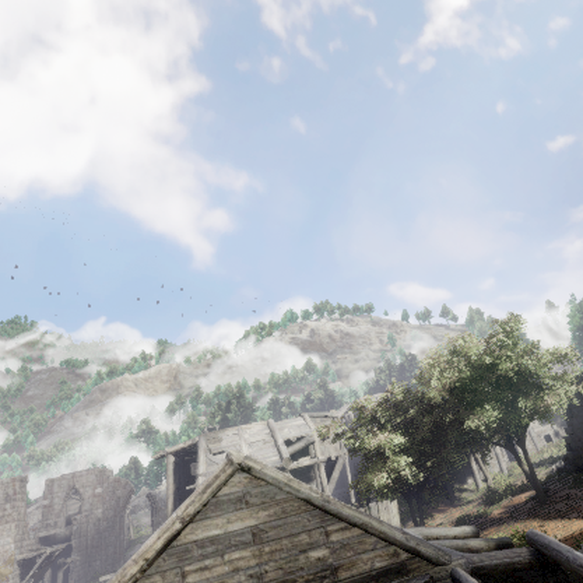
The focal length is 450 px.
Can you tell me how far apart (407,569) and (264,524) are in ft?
10.8

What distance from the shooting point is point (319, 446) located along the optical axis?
30.6m

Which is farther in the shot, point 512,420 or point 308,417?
point 308,417

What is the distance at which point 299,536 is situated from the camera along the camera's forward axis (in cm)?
1043

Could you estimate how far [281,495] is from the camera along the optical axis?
35.0 ft

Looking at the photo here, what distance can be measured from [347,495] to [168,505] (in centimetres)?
2979

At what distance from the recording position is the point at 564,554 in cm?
978

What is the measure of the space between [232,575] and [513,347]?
53.0 feet

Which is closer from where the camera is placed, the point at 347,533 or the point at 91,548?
the point at 347,533

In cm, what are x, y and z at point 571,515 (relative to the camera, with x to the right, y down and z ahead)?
(1127, 886, 1773)

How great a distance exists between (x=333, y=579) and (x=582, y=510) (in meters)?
13.4

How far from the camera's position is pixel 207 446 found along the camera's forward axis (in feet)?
109

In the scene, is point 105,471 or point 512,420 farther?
point 105,471

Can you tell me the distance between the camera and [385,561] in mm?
10377

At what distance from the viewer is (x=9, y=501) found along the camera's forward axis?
35.5 meters

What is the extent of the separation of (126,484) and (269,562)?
54682 millimetres

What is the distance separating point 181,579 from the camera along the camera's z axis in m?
10.1

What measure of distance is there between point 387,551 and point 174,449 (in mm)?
23863

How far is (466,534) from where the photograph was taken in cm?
1484

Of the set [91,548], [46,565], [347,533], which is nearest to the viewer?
[347,533]

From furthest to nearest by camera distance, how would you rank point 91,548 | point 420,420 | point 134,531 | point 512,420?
1. point 134,531
2. point 91,548
3. point 420,420
4. point 512,420

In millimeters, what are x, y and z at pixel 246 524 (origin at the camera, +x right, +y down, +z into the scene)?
(-834, 4951, 10441)

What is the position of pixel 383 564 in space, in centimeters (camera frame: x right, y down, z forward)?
(213, 591, 1036)
